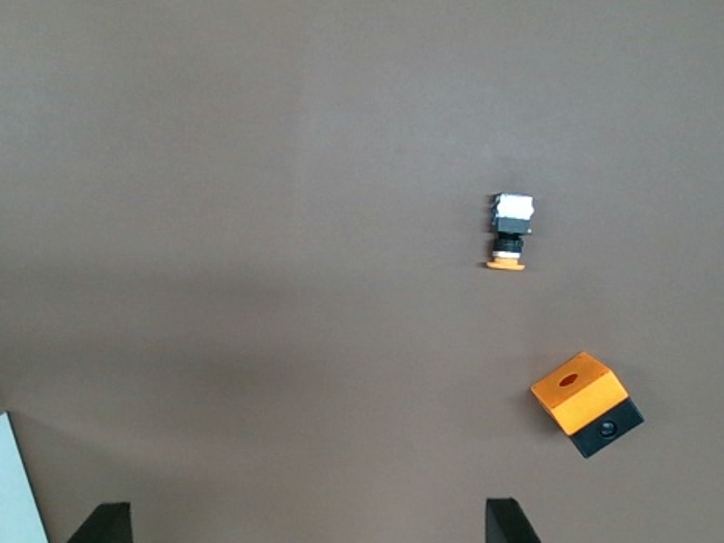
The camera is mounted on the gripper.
The point at [432, 323] — depth? Approximately 0.654 m.
What's the depth of the point at [622, 5] in this frame? That's 0.613 m.
Where along the depth axis is the point at [685, 87], counting from the camera? 0.624 m or so.
Please tell me the depth of the point at [143, 151] as seen from the camera. The camera is 0.628 m from the point at [143, 151].
If I'm looking through this camera, how far away is the point at [185, 208]? 0.636 m from the camera.
